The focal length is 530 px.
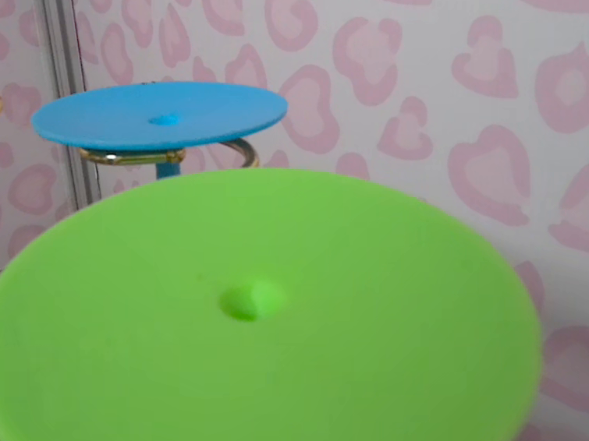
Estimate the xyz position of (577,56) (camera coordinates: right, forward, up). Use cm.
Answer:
(16.2, 31.1, 9.0)

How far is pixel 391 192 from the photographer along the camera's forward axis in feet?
0.323

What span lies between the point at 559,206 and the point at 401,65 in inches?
5.40

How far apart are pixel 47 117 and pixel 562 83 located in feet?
0.965

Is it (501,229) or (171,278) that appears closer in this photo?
(171,278)

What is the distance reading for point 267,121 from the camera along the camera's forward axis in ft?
0.465

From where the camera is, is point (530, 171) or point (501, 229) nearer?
point (530, 171)

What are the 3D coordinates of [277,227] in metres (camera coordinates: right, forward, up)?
(-0.003, 0.089, -0.001)

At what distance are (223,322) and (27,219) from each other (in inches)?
30.00

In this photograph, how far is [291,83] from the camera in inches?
17.92

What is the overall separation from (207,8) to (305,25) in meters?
0.122

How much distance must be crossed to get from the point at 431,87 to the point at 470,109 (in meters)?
0.031

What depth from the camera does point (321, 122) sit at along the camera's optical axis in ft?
1.466

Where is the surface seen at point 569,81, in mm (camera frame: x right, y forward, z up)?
(161, 319, 79)

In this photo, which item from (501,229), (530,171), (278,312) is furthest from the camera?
(501,229)

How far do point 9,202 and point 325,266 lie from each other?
74.2cm

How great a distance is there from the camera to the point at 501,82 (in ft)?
1.128

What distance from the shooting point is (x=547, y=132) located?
13.27 inches

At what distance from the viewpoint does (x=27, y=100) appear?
67.0 cm

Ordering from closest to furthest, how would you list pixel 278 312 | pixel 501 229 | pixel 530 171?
pixel 278 312 < pixel 530 171 < pixel 501 229

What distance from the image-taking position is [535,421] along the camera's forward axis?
414 millimetres

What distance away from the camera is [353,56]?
406mm
